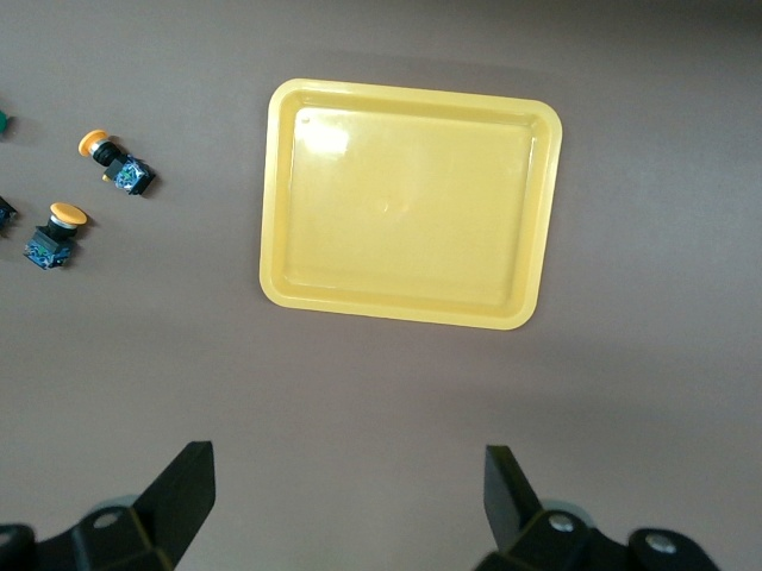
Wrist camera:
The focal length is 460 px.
Please work out how wide the yellow tray is. Approximately 33.7 centimeters
camera to the yellow buttons distance pls Approximately 55.9 centimeters
please estimate depth for the yellow tray Approximately 56.2 centimeters
